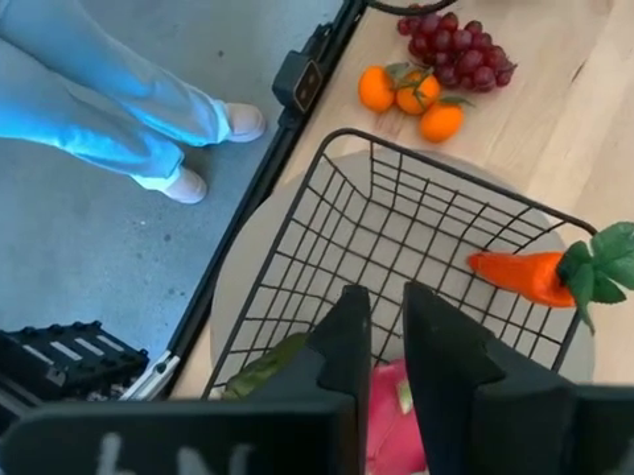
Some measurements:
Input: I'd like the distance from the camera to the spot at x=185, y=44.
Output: Seen from the camera, the spot at x=185, y=44 lies at a depth of 1355 mm.
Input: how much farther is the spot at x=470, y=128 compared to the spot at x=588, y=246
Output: The depth offset of the spot at x=470, y=128 relative to the spot at x=588, y=246 is 177 mm.
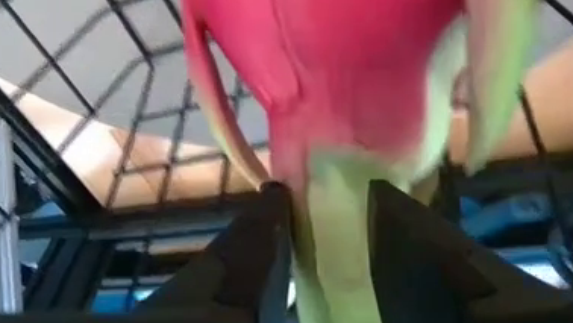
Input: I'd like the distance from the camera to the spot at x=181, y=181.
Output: Seen from the camera, the spot at x=181, y=181 lies at a depth of 306 mm.
